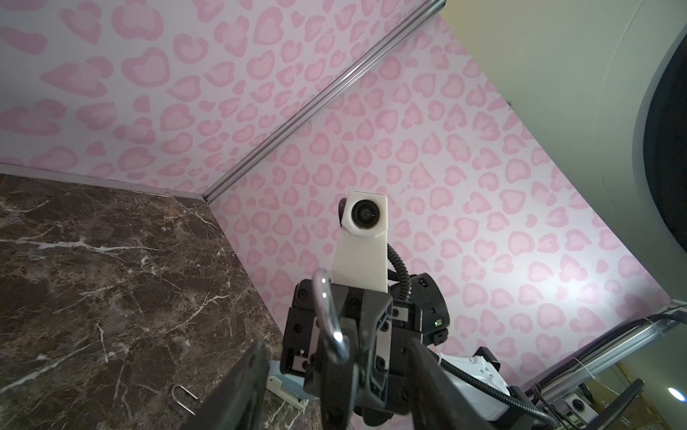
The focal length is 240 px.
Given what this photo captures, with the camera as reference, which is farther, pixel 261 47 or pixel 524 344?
pixel 524 344

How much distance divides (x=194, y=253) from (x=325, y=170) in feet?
1.44

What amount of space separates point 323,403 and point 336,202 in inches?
27.91

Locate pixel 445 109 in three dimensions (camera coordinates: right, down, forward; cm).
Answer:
(34.6, -30.5, 74.6)

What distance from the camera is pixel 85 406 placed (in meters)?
0.29

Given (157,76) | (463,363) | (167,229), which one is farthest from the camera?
(167,229)

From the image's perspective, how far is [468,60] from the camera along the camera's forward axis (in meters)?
0.74

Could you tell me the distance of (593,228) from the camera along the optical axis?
67.8 cm

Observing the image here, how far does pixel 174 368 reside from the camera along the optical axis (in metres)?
0.41

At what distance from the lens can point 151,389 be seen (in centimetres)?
36.2

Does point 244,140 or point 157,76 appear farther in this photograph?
point 244,140

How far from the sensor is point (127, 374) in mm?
345

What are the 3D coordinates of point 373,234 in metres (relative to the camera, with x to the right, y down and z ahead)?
(0.030, 0.014, 0.188)

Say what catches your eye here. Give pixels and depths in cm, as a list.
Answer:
- padlock [340, 372]: 9.3 cm

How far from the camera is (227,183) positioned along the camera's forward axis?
81.9 centimetres

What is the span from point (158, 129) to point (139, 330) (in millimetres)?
371

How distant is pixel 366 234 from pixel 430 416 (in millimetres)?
123

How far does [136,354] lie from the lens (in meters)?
0.37
